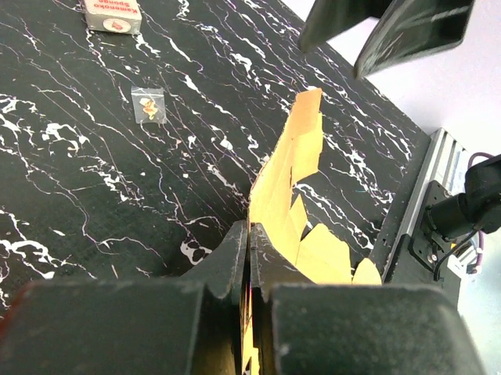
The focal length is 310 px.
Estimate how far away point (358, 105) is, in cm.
60.7
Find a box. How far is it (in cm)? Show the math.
Pixel: (115, 16)
Opposite edges: (85, 17), (141, 17)
Size in the image = 141 - 85 = 56 px
Real size ~ 7.0 cm
Depth = focal length * real size / size in the image = 310 * 7.0 / 56 = 38.8 cm
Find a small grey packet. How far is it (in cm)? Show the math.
Pixel: (149, 103)
Opposite edges: (133, 106), (164, 103)
Size in the image = sqrt((164 - 133)**2 + (106 - 103)**2) = 31 px
Real size ~ 3.8 cm
Depth = focal length * real size / size in the image = 310 * 3.8 / 31 = 38.0 cm
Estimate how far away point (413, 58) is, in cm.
21.6
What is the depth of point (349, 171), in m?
0.50
